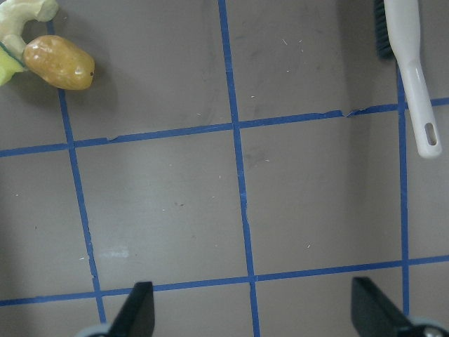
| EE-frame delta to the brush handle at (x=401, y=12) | 8 inches right / 9 inches up / 10 inches forward |
